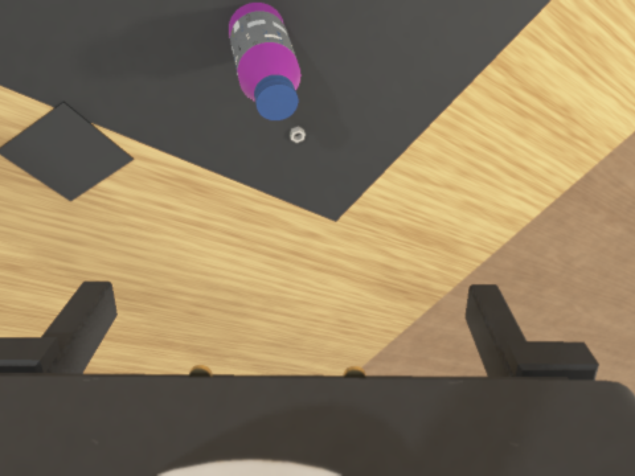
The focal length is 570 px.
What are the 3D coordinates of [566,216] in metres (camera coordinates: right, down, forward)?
(0.844, -0.074, 1.907)

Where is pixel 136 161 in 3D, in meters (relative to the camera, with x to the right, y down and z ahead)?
(-0.173, -0.073, 0.549)

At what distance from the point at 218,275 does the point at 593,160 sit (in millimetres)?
478

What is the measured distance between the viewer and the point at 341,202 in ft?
2.131

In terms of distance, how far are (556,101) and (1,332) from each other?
69.0 centimetres

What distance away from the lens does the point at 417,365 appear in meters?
2.479

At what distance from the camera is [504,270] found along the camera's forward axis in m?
2.071

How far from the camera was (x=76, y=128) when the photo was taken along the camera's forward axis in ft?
1.662

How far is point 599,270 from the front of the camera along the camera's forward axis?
2.217 m

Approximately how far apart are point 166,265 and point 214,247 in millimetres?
61

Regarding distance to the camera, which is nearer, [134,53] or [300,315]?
[134,53]

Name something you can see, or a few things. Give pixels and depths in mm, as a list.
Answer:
- tile (65,152): 522 mm
- bottle (265,60): 408 mm
- nut (295,131): 554 mm

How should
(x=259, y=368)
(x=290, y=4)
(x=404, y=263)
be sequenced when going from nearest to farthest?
(x=290, y=4) < (x=404, y=263) < (x=259, y=368)

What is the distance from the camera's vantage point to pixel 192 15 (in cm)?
45.6

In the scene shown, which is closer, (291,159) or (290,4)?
(290,4)

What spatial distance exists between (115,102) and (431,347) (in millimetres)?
2077

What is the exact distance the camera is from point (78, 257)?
0.626 m

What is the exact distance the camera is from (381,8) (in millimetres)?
485
